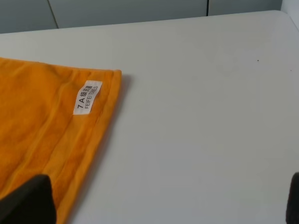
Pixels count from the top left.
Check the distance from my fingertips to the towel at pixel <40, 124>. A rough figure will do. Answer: ~0.39 meters
